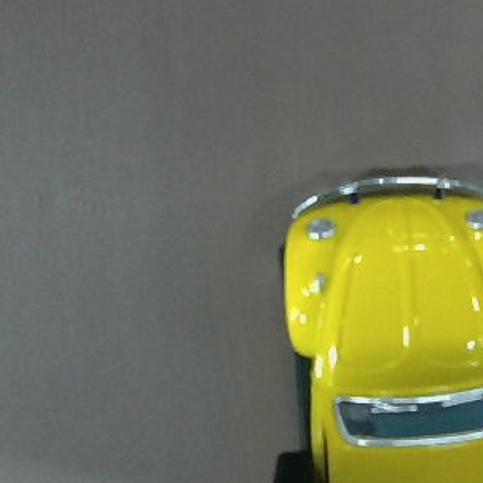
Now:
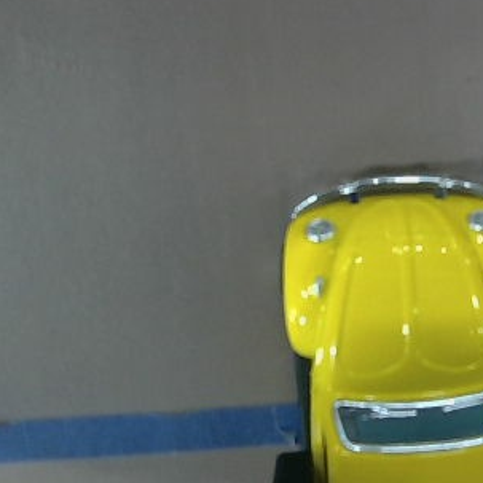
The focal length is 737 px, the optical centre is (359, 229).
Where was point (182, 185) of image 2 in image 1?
[206, 324]
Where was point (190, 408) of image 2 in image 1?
out of view
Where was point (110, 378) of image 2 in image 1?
out of view
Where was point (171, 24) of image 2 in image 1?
[203, 175]
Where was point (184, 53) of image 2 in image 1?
[214, 202]
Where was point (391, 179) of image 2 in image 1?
moved
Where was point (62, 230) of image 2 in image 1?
[90, 363]
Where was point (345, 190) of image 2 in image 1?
moved
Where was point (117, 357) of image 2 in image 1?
out of view
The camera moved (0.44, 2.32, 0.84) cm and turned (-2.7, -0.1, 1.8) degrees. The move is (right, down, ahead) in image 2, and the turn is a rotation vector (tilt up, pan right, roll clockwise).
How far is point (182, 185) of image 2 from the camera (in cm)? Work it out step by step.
Same point in image 1: (206, 324)
Lens distortion: small
With the camera's turn undone = (206, 324) rotated by (2.7, 0.1, -1.8) degrees = (211, 294)
Parallax in y = 294 − 185 = 109 px
Pixels from centre = 294 − 229 = 65 px
Depth = (focal length × move down − pixels from centre × move ahead) / parallax = (737 × 2.32 − 65 × 0.84) / 109 = (1709.84 − 54.6) / 109 = 1655.24 / 109 = 15.2 cm
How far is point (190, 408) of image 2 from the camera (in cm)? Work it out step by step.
Same point in image 1: out of view, so can't triangulate
Depth by eye ≈ 16.2 cm
